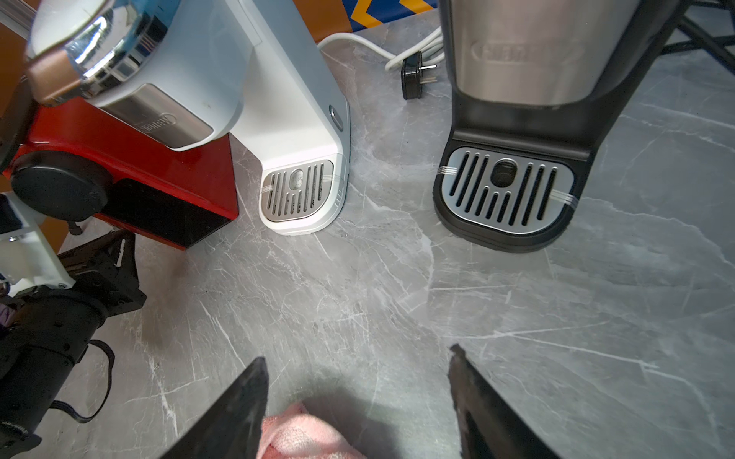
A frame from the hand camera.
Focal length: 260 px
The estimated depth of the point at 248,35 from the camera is 20.4 cm.
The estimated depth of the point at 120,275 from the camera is 27.5 cm.
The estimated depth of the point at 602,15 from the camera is 7.3 cm.
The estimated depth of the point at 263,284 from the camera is 31.9 cm.
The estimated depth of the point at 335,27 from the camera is 45.9 cm.
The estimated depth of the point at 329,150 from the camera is 32.0 cm.
